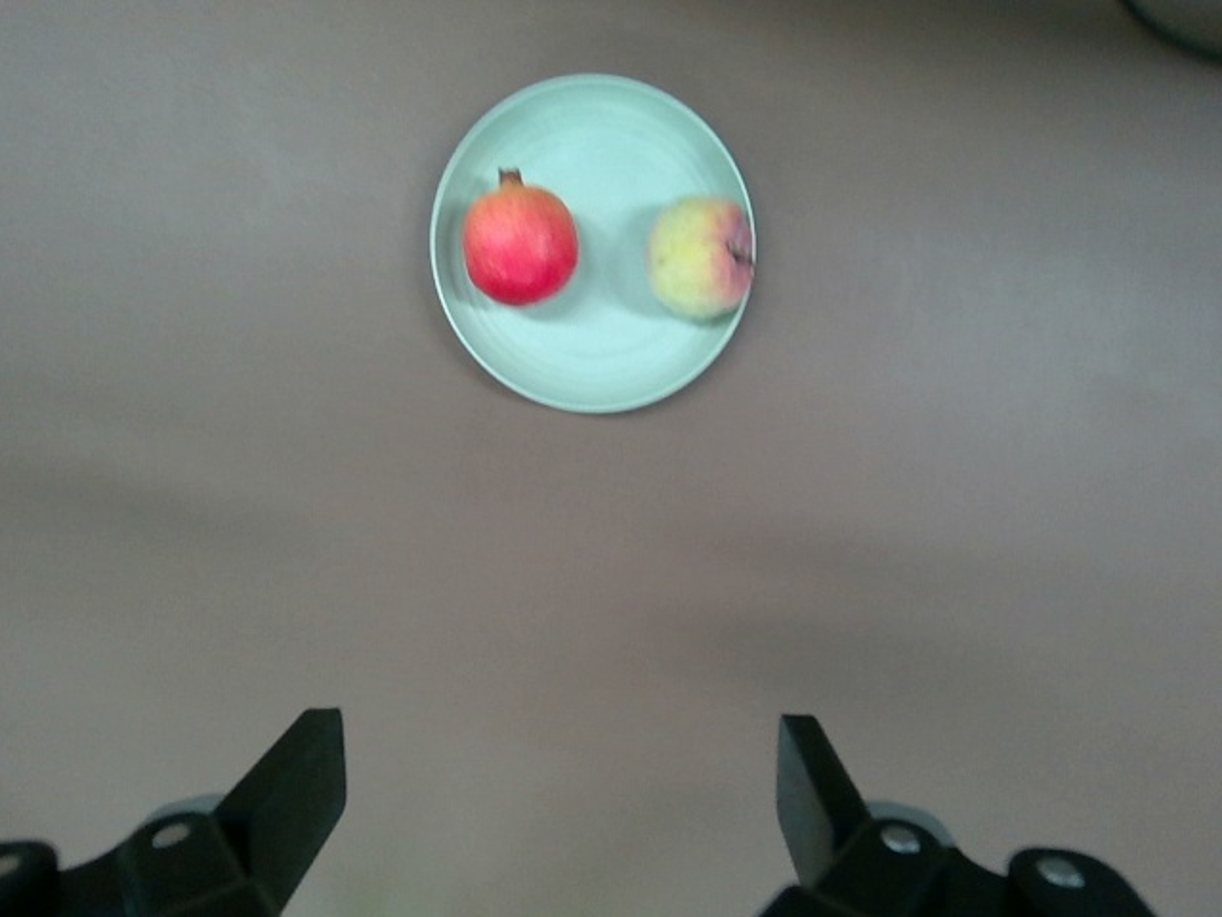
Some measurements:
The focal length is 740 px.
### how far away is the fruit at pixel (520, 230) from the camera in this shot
I'd say 46.9 cm.

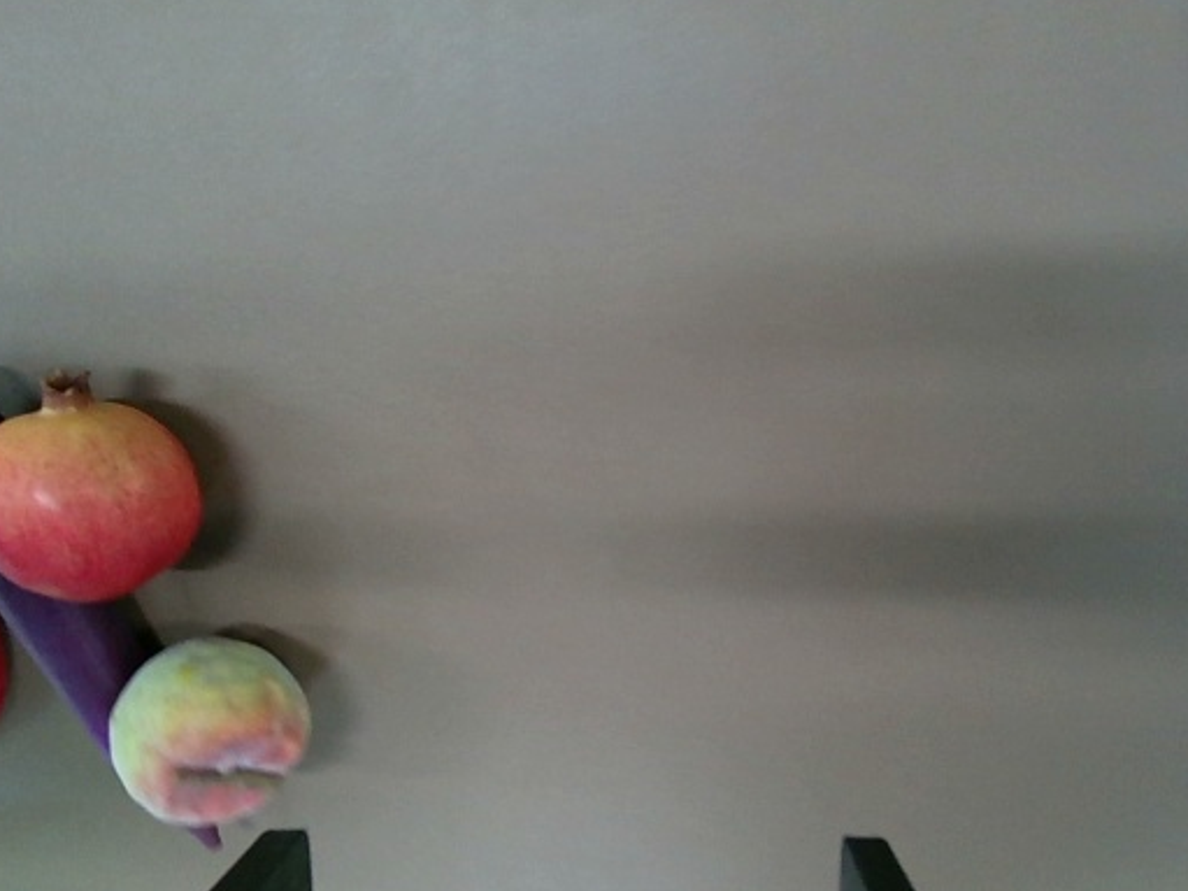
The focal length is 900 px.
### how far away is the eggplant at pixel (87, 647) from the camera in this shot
I'd say 39.1 cm.

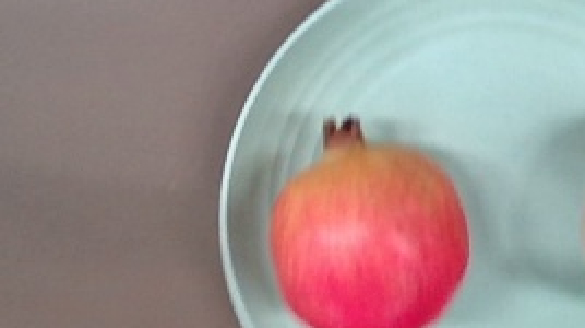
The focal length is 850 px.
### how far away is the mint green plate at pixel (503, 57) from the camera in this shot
I'd say 35.3 cm.

